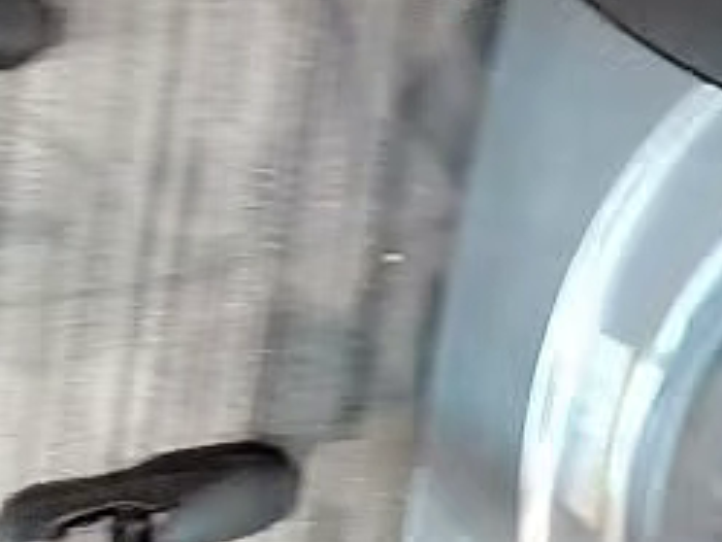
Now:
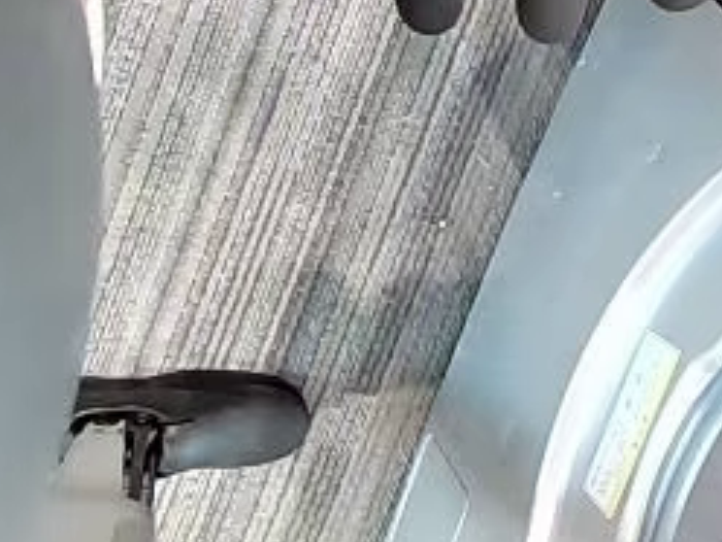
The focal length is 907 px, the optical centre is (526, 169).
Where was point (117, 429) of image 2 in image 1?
[102, 528]
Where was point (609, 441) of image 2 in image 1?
[581, 448]
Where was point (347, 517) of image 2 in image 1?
out of view
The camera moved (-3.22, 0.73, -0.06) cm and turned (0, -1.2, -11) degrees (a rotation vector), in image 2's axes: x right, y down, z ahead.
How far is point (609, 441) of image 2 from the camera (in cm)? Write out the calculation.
Same point in image 1: (581, 448)
Lens distortion: small
Without the rotation = (581, 448) rotated by (0, 1.2, 11) degrees = (546, 455)
Shift in x = 546 - 609 = -63 px
Pixels from centre = 546 - 526 = 20 px
Depth = (focal length · move right - pixels from centre · move ahead) / shift = (907 · (-3.22) - 20 · (-0.06)) / (-63) = (-2920.54 - (-1.2)) / (-63) = -2919.34 / (-63) = 46.3 cm
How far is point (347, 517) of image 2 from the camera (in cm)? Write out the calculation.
Same point in image 1: out of view, so can't triangulate
Estimated depth ≈ 70.4 cm
